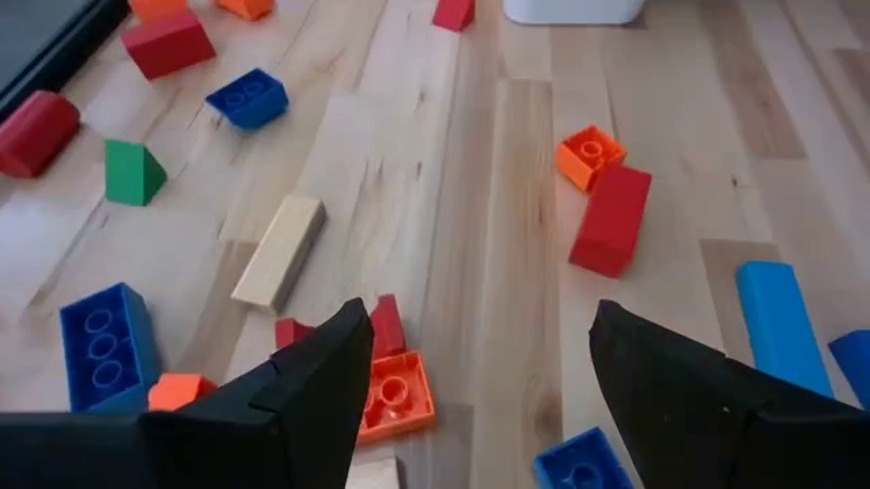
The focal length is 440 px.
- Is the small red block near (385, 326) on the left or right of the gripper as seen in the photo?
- It's left for the small red block near (385, 326).
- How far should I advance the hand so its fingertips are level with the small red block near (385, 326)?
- Close to 90 mm.
